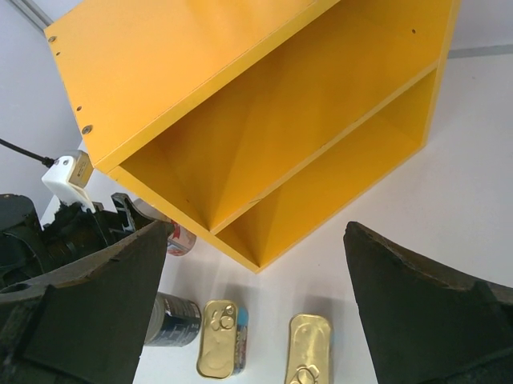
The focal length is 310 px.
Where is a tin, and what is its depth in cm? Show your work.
Position in the image: (221, 360)
Edge pixels: (201, 336), (246, 342)
Apparent span = sqrt((246 - 201)^2 + (342 - 336)^2) = 45 px
True span: about 6.5 cm
Distance from the camera = focal length * true span / apparent span = 310 * 6.5 / 45 = 44.8 cm
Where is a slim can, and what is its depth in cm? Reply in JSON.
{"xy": [175, 320], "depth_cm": 43.2}
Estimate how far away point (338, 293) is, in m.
0.455
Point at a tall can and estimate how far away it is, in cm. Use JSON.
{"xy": [180, 240], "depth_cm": 53.4}
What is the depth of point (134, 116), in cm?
22.1
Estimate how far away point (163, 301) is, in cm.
42.5
